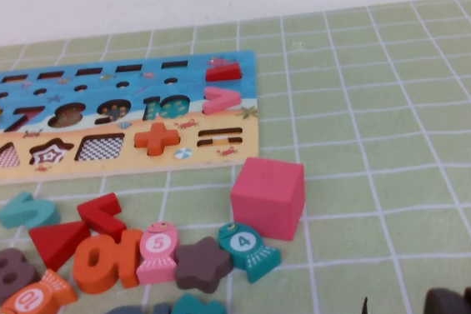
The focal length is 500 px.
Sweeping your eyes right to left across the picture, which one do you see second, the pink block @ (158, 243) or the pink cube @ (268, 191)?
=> The pink block
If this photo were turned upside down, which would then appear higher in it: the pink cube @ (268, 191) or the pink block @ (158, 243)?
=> The pink block
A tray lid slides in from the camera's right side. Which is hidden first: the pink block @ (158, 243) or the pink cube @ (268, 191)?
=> The pink cube
